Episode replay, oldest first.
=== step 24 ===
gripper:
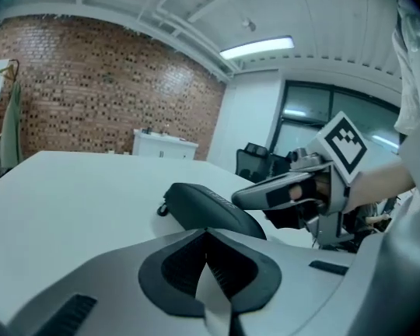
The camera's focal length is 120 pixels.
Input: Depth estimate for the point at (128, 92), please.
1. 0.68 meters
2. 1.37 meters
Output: 2. 1.37 meters
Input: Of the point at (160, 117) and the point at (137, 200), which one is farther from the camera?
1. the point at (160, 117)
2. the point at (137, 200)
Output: 1. the point at (160, 117)
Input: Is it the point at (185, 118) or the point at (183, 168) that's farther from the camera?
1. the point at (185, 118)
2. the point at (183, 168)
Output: 1. the point at (185, 118)
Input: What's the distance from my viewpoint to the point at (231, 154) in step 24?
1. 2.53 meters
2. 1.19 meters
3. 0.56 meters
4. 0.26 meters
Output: 1. 2.53 meters
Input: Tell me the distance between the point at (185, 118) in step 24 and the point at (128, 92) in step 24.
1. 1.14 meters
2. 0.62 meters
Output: 1. 1.14 meters
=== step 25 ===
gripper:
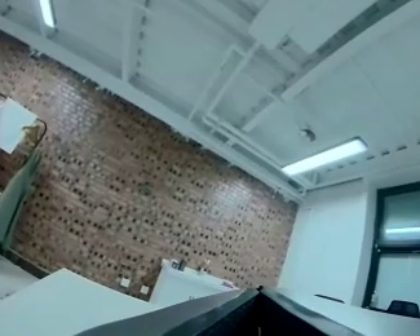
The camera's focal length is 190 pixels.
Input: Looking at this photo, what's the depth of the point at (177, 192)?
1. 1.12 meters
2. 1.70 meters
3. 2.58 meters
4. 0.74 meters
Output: 3. 2.58 meters
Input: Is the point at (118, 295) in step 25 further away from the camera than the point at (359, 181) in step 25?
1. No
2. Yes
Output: 1. No
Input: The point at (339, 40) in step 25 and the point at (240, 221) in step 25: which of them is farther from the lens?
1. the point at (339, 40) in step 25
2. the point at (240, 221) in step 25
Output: 2. the point at (240, 221) in step 25
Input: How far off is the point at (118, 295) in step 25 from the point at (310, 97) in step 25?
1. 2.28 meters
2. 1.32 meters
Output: 1. 2.28 meters
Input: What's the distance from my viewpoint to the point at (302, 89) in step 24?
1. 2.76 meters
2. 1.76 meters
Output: 2. 1.76 meters
